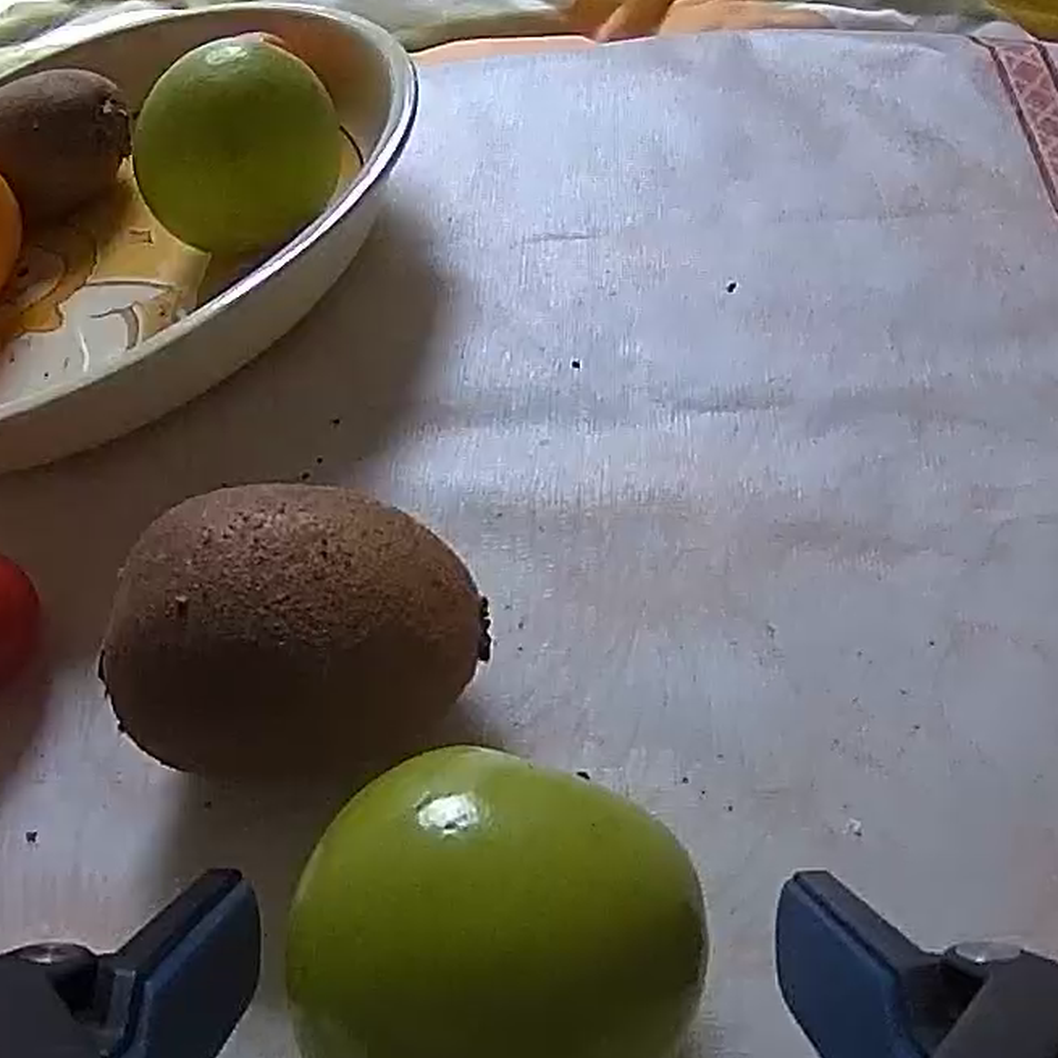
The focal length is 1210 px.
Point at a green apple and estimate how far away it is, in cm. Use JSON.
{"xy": [495, 945], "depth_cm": 11.8}
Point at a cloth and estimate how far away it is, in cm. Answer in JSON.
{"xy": [944, 464], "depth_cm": 22.4}
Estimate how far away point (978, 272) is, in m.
0.257
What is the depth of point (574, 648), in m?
0.214
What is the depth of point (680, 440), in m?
0.240
